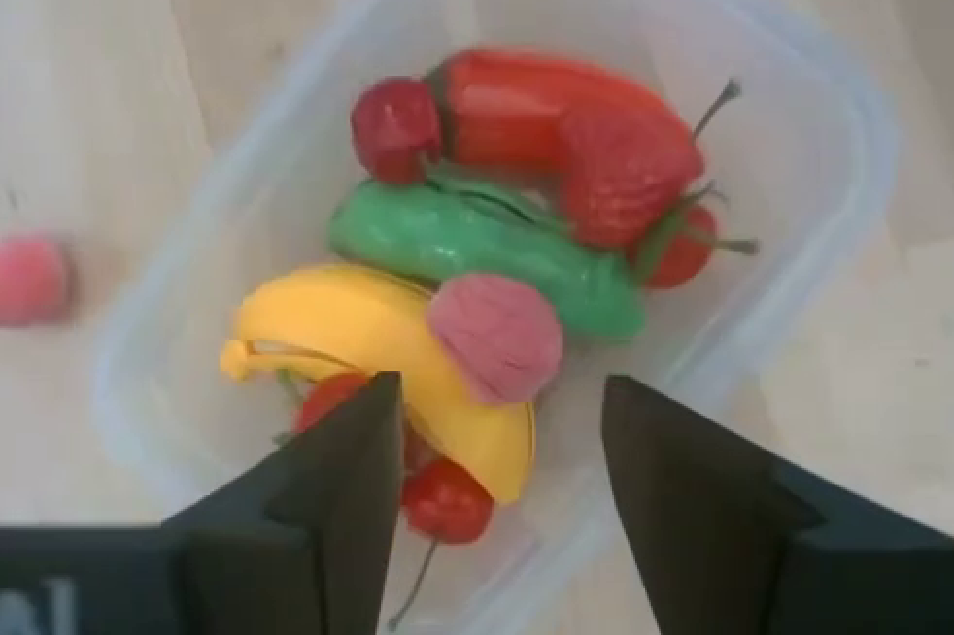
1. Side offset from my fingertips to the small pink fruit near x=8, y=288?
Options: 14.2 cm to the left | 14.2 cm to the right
14.2 cm to the left
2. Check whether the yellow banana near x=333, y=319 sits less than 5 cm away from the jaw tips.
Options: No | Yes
No
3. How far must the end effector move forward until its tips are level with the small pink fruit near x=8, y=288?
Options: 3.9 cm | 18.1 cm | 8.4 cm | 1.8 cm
8.4 cm
